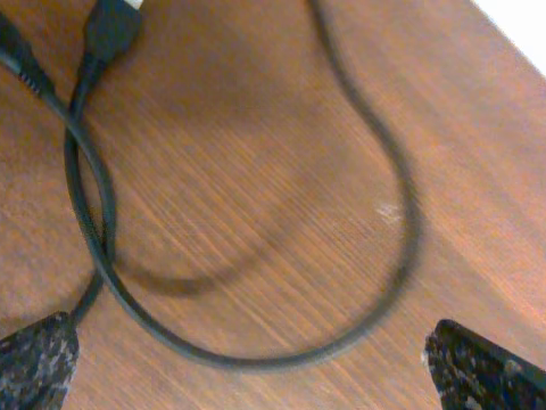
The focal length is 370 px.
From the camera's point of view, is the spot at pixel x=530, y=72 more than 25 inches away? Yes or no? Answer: no
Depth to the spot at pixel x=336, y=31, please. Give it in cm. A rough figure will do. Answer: 22 centimeters
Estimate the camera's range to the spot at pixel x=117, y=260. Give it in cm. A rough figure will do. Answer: 17 centimeters
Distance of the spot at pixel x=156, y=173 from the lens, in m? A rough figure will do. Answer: 0.18 meters
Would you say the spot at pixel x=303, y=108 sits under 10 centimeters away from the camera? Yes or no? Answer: no
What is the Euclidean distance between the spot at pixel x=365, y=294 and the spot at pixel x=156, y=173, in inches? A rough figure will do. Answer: 5 inches
